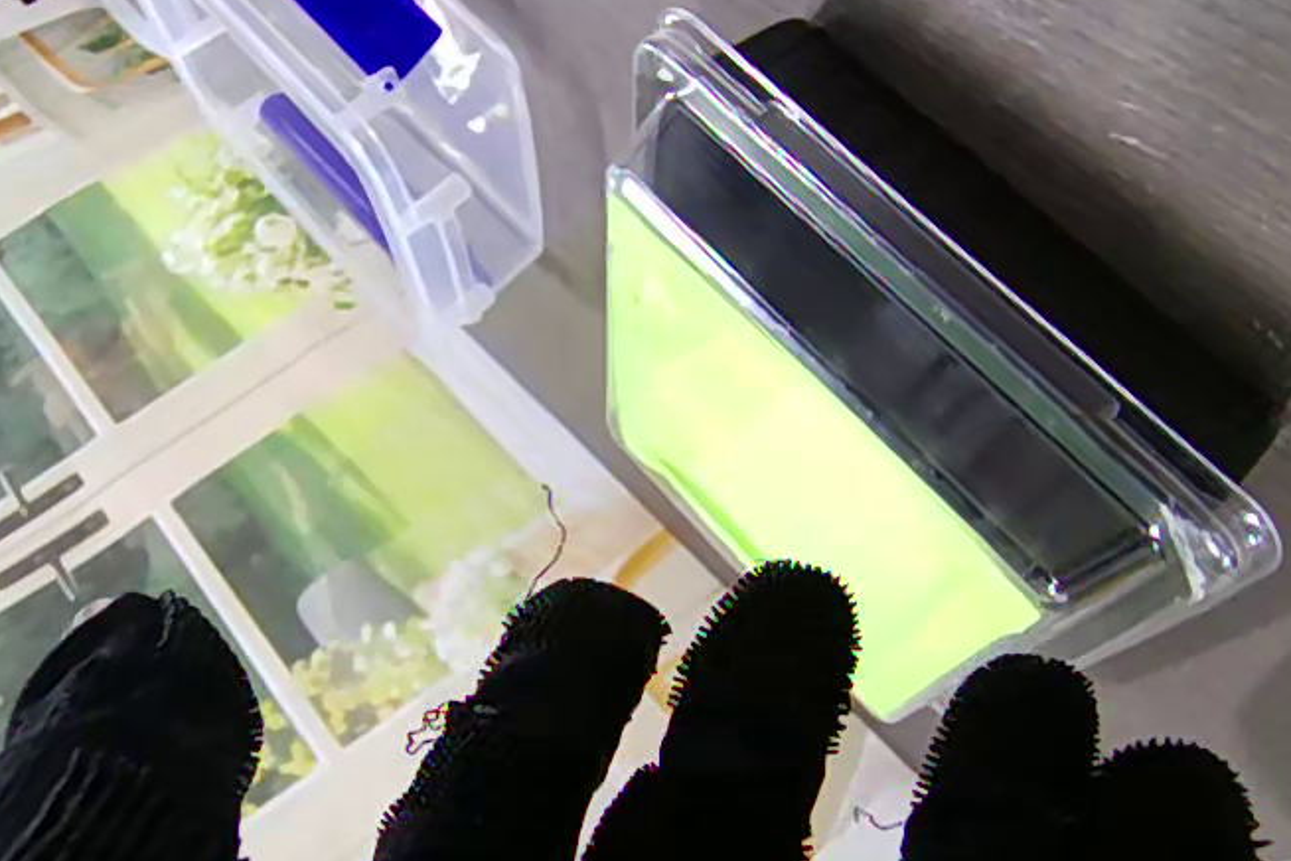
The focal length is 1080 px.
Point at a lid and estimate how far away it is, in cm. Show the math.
Location: (869, 419)
Edge pixels: (611, 210), (1112, 648)
Apparent span = √((1112 − 611)² + (648 − 210)²) = 665 px
Actual span ≈ 13.2 cm
Distance from the camera = focal length × actual span ÷ apparent span = 1080 × 13.2 ÷ 665 = 21.4 cm
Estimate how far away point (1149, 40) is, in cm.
16.7
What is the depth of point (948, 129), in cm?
21.5
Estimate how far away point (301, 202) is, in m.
0.475
